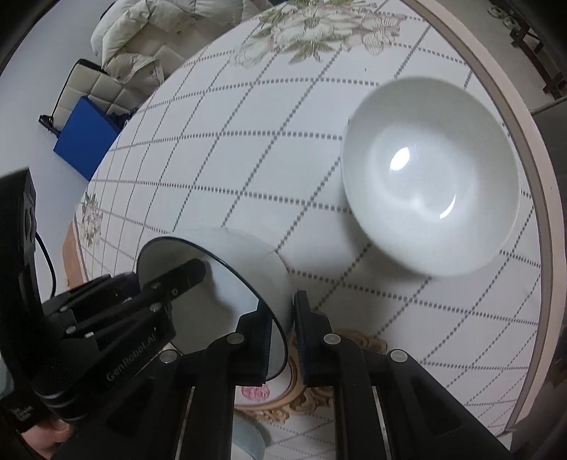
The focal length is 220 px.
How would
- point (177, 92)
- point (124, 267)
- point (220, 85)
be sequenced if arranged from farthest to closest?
point (124, 267)
point (177, 92)
point (220, 85)

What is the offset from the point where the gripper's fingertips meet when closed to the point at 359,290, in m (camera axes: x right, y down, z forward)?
(0.059, 0.003, 0.031)

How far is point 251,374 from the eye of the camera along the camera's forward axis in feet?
0.204

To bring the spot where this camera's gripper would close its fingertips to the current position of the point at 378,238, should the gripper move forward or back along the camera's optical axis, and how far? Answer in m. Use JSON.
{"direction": "back", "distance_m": 0.022}

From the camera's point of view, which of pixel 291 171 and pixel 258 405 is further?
pixel 258 405

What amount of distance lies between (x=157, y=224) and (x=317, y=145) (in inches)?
8.02

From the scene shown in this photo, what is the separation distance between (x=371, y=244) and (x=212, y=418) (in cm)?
14.8

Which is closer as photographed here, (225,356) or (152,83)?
(225,356)

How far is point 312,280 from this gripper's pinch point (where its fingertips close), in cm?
5.0

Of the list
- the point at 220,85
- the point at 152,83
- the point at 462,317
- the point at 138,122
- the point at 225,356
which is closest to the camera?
the point at 225,356

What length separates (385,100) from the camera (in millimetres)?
101

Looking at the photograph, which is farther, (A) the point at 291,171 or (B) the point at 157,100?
(B) the point at 157,100

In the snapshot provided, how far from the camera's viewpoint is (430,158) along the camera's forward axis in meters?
0.127

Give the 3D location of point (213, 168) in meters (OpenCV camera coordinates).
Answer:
(-0.066, -0.069, 0.195)

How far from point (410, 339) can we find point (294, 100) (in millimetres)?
224

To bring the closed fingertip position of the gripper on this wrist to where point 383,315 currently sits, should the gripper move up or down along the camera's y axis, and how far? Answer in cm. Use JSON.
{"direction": "down", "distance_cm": 2.4}

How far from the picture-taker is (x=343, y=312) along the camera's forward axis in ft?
0.546

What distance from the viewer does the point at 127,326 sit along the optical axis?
77 millimetres

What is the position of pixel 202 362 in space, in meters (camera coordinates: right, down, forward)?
(-0.029, 0.044, 0.065)

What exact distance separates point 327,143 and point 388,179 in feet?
0.175

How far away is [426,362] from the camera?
0.142 m

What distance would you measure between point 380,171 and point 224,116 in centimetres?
15.2

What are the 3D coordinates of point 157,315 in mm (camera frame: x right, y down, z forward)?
(-61, 37, 91)

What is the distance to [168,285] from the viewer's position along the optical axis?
0.378 feet

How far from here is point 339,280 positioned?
0.541ft

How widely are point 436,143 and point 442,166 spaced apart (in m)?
0.018

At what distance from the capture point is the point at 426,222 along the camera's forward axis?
0.442 ft
